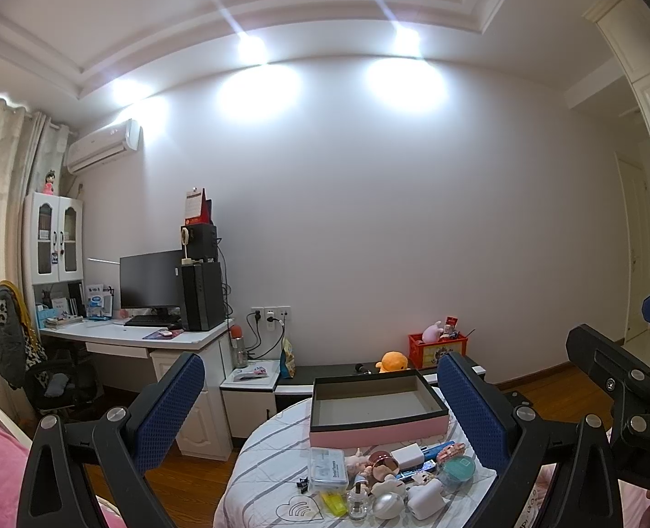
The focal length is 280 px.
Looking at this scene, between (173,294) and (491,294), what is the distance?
2.090 metres

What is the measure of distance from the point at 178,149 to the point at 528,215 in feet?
8.641

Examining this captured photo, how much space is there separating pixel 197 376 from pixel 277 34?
2.053 meters

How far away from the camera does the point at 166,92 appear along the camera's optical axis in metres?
1.736

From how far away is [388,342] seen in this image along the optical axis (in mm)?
1707

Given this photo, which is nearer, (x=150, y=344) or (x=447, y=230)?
(x=150, y=344)

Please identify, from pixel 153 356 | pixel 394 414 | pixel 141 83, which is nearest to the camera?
pixel 394 414

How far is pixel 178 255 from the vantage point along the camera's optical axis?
5.117ft

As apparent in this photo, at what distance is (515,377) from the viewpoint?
1695 mm

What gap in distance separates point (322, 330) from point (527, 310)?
1538 mm

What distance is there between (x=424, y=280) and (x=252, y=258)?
3.571 ft

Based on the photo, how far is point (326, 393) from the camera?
68.2 centimetres

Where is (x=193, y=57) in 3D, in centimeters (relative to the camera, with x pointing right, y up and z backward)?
(-91.8, 148.1, -144.4)

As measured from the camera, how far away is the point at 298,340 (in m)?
1.715

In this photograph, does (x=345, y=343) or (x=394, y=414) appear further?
(x=345, y=343)

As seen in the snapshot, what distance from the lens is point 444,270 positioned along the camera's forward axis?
170.4 centimetres

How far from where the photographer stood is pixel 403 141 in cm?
170.3

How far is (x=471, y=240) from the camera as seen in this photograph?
5.581 ft

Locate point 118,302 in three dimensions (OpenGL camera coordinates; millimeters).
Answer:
(-1597, -287, -1741)

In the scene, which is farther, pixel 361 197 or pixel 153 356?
pixel 361 197

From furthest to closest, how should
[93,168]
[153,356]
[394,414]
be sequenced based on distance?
[93,168] → [153,356] → [394,414]

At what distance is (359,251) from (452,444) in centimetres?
137.1

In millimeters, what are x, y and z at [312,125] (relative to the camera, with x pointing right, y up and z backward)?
(-78, 920, -1711)
